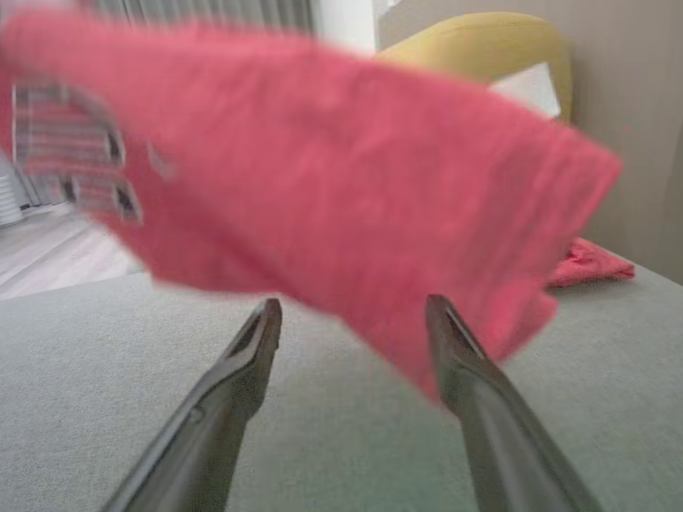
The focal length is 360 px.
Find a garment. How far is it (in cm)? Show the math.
Location: (590, 262)
Opposite edges: (587, 241), (592, 280)
Span in pixels = √((592 − 587)² + (280 − 241)²) = 39 px
Physical span ≈ 3.8 cm
Depth = focal length × physical span ÷ span in pixels = 360 × 3.8 ÷ 39 = 35.1 cm
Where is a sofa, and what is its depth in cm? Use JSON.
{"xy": [29, 395], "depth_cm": 27.3}
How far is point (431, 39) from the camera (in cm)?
61.0
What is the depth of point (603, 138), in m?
0.622
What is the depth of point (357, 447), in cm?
21.6
